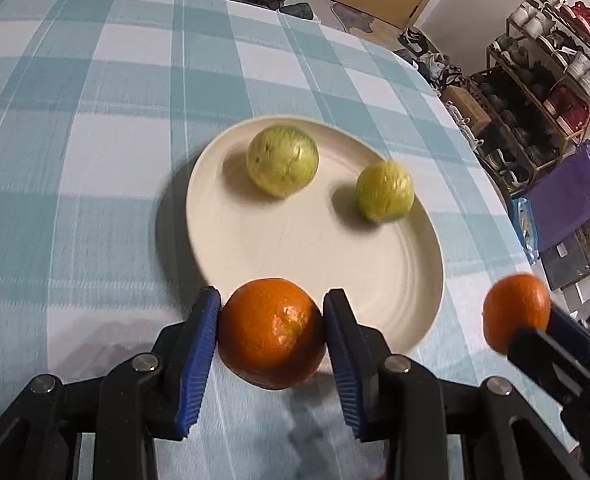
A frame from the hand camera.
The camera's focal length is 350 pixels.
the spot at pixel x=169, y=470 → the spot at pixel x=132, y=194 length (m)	0.19
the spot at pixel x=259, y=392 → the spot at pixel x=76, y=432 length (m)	0.15
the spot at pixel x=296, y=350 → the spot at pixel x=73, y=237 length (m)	0.17
